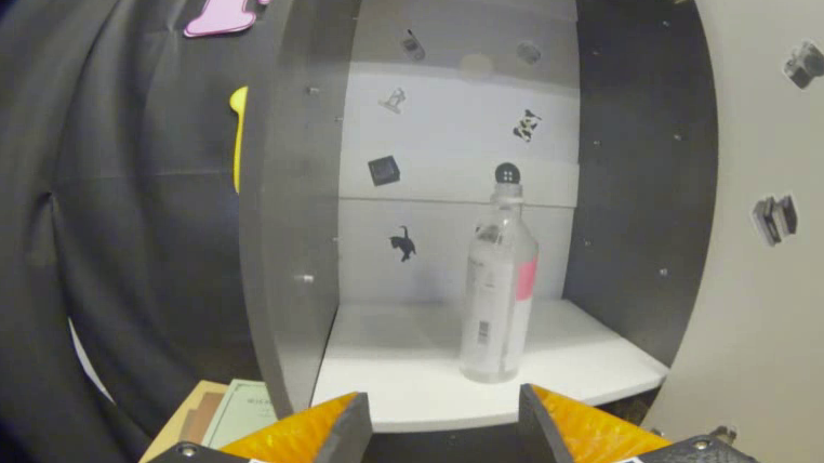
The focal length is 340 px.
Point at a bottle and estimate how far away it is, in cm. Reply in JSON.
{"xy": [497, 290], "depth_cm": 29.5}
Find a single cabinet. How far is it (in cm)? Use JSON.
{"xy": [295, 185], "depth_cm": 23.7}
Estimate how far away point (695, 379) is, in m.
0.25
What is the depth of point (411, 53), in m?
0.47
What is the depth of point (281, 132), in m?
0.19
